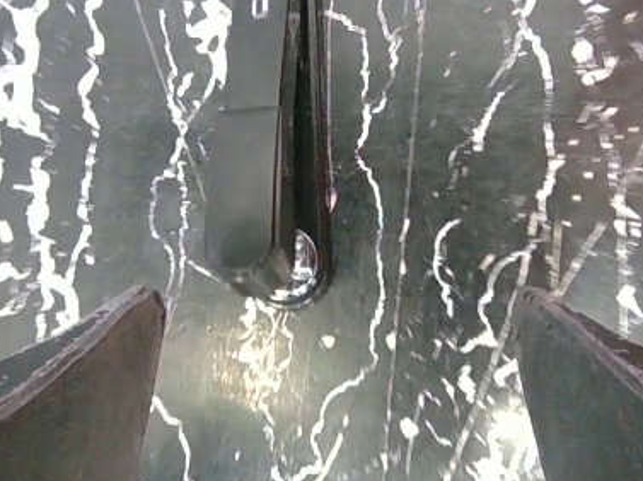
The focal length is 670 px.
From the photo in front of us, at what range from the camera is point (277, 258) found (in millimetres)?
229

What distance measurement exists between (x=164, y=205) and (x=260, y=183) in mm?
92

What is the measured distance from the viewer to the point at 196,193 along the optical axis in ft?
1.00

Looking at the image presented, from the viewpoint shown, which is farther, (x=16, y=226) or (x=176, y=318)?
(x=16, y=226)

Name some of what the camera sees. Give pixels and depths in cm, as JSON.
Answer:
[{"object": "closed stapler", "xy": [270, 130], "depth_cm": 23.6}]

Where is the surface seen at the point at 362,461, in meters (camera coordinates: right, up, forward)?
(0.017, -0.092, 0.280)

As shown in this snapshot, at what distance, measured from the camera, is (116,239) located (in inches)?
12.26

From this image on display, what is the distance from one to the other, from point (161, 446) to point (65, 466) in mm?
212

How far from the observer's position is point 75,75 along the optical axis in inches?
12.70

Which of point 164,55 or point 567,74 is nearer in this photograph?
point 567,74

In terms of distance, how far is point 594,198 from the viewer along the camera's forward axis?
0.27m

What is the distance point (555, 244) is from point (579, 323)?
16.1cm

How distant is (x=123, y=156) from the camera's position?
0.31m

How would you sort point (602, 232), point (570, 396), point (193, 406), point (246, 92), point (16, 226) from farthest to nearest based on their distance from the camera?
point (16, 226) → point (193, 406) → point (602, 232) → point (246, 92) → point (570, 396)

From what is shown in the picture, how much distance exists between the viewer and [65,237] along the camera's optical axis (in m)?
0.32

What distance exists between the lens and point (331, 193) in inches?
11.50

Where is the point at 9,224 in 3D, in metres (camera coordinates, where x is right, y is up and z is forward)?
(-0.149, 0.008, 0.324)

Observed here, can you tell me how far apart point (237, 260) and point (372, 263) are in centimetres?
7.7
